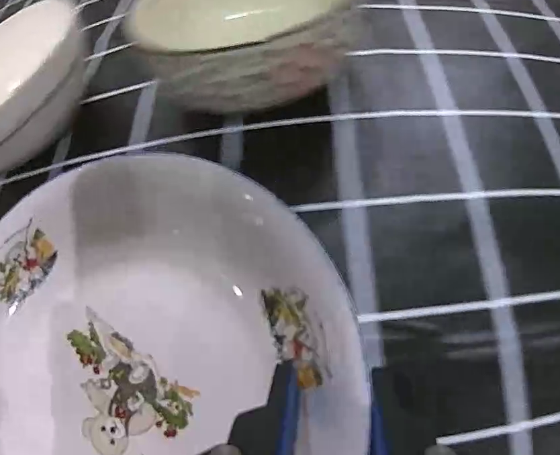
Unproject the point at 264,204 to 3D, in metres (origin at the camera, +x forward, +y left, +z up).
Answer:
(0.128, 0.005, 0.007)

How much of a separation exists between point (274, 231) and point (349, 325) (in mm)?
38

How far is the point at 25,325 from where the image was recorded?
5.90 inches

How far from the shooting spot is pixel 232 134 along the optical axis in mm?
191

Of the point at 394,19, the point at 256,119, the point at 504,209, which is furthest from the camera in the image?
the point at 394,19

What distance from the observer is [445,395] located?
12.4cm

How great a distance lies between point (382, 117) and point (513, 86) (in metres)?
0.078

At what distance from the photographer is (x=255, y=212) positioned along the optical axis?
130 mm

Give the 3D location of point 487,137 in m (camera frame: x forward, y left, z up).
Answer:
(0.170, -0.095, 0.044)

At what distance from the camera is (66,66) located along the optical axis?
168 mm

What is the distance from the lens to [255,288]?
136mm

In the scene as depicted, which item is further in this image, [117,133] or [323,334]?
[117,133]

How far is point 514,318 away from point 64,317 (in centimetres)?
17.9

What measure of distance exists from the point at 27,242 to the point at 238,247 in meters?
0.094

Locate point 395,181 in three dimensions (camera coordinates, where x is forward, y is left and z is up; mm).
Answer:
(166, -47, 20)

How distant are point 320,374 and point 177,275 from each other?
0.067m

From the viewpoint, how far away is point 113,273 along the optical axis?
0.155 metres

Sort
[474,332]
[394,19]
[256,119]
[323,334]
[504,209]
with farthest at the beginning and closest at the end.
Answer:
[394,19] > [256,119] > [504,209] > [474,332] > [323,334]

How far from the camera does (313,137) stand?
0.183 metres

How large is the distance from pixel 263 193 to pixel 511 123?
0.130 metres

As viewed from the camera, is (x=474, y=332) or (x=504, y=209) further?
(x=504, y=209)

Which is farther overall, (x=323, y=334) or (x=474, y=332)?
(x=474, y=332)

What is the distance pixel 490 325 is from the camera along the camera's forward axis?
0.435 feet
